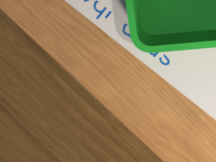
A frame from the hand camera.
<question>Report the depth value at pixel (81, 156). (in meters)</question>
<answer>About 1.314 m</answer>
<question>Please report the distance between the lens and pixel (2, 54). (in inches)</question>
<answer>About 48.4 in</answer>
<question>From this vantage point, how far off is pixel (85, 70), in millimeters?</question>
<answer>About 466 mm</answer>
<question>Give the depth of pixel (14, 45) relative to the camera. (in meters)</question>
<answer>About 1.214 m</answer>
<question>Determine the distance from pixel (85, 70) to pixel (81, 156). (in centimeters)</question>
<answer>About 87.7 cm</answer>
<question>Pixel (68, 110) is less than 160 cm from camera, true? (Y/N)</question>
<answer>Y</answer>
